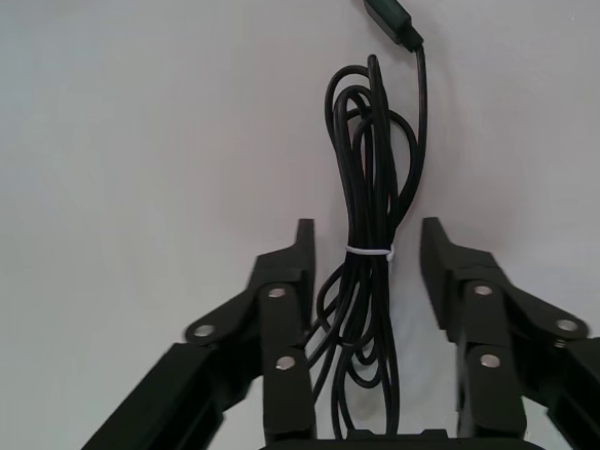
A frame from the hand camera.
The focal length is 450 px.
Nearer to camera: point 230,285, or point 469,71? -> point 469,71
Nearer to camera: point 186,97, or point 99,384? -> point 186,97
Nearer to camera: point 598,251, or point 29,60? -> point 598,251
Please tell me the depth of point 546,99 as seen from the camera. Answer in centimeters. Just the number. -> 15.9
